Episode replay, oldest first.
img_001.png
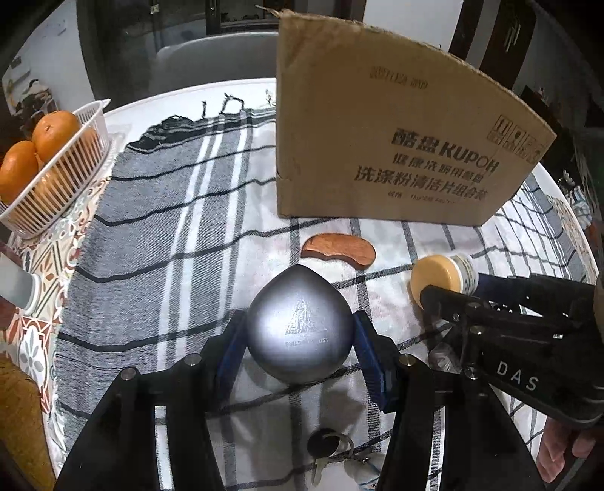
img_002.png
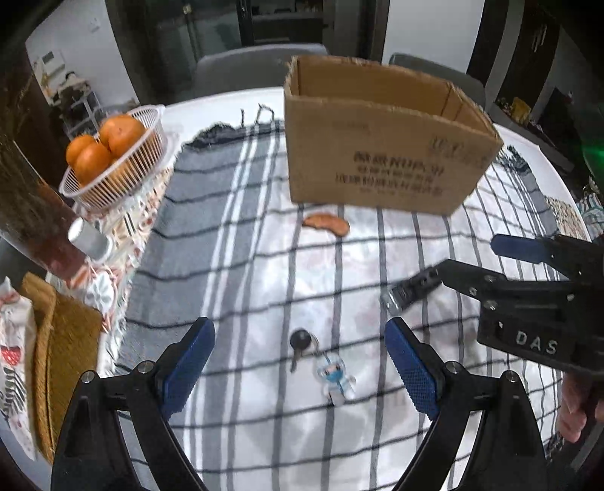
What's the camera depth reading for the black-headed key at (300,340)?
21.4 cm
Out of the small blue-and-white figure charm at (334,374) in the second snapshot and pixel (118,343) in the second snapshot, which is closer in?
the small blue-and-white figure charm at (334,374) in the second snapshot
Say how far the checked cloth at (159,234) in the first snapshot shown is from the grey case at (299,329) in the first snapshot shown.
14.9 cm
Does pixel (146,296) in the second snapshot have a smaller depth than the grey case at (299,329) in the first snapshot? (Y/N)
N
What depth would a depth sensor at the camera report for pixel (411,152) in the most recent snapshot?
19.2 cm
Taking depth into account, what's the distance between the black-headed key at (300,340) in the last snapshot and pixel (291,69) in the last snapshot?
28.3 cm
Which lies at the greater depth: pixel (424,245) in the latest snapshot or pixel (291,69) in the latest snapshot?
pixel (424,245) in the latest snapshot
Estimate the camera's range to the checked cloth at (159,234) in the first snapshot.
17.2 cm
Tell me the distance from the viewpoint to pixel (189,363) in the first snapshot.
7.0 cm
